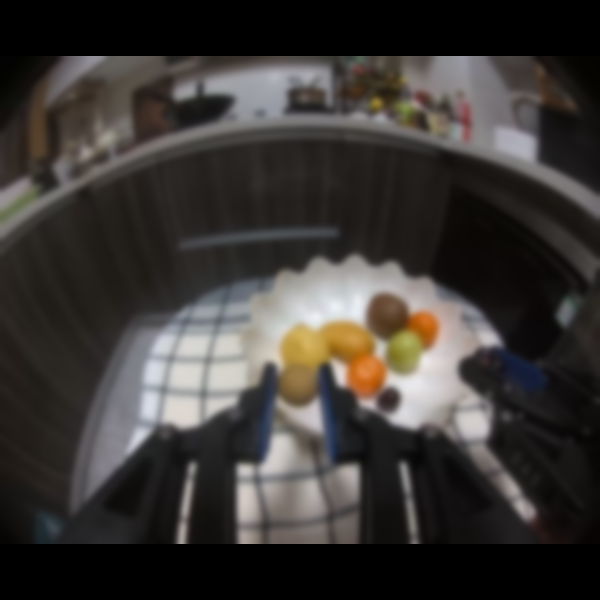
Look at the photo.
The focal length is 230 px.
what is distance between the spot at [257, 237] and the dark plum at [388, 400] 68.2 cm
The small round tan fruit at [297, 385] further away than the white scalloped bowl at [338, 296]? no
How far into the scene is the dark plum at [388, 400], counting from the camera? 22.2 cm
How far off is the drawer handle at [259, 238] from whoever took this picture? 76.4 cm
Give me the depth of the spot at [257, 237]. 76.1 cm
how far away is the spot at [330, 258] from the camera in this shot 83.6 cm
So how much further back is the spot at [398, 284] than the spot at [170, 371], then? 5.3 cm
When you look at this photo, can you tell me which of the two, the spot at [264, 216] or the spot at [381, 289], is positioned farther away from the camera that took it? the spot at [264, 216]
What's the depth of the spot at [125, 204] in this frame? 61.3 cm
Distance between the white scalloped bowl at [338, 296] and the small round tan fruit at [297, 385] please 26.5 cm
